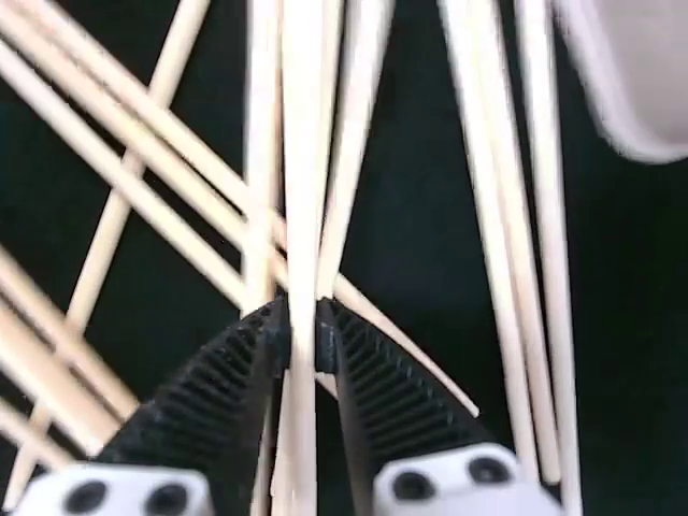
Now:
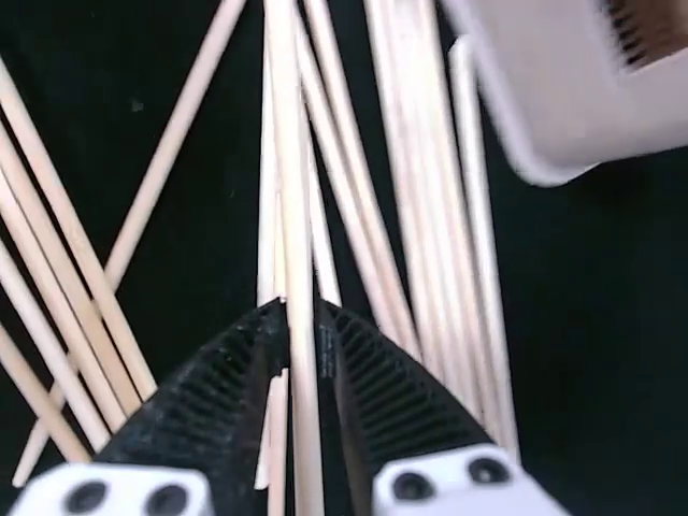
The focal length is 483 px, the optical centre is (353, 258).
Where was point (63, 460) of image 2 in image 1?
hidden
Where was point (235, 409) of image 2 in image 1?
on the gripper
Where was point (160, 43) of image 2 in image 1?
out of view
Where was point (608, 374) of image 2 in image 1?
out of view
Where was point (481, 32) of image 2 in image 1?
out of view
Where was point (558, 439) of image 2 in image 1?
[630, 462]
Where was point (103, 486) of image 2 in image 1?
on the gripper
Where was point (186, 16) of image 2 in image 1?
out of view
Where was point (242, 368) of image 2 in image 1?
on the gripper
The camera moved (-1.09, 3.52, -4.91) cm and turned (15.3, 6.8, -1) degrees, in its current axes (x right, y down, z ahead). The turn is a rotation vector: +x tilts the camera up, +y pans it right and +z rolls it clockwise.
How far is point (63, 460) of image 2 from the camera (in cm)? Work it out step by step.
Match in image 1: hidden, so can't triangulate
Estimated depth ≈ 16.0 cm
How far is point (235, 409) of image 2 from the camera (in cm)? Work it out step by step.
Match in image 1: it moves with the camera, so can't triangulate
Estimated depth ≈ 9.4 cm
